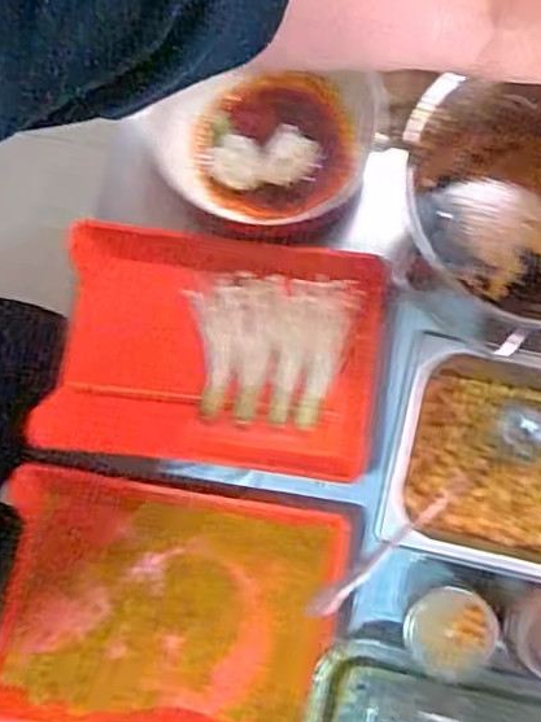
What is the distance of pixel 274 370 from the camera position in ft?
2.31

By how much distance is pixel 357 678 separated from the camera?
2.173 ft

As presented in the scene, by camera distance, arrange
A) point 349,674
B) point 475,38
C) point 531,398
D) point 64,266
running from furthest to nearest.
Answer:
1. point 64,266
2. point 349,674
3. point 531,398
4. point 475,38

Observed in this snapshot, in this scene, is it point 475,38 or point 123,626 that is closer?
point 475,38

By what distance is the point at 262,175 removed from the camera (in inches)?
28.49

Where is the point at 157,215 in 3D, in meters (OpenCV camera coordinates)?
(-0.106, -0.145, 0.725)

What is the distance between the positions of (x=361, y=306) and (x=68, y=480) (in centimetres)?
31.5

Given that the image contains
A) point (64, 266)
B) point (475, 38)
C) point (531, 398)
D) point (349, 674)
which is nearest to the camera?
point (475, 38)

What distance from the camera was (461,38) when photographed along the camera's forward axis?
11.37 inches

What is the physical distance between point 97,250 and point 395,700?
49.7 centimetres

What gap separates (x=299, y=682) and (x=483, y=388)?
306 millimetres

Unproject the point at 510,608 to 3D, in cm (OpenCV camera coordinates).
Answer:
(16.9, 17.1, 50.4)

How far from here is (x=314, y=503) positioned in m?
0.68

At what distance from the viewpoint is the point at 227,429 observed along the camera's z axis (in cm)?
70.0

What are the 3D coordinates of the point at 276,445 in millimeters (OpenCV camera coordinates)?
(10, 75, 687)

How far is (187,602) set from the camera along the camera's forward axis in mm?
720

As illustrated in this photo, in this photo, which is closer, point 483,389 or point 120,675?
point 483,389

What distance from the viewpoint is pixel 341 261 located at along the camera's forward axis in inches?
27.07

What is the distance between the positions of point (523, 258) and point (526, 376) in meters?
0.11

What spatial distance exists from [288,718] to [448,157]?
518 mm

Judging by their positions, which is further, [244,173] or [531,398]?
[244,173]

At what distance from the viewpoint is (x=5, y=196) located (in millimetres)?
735

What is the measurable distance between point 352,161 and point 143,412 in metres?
0.32
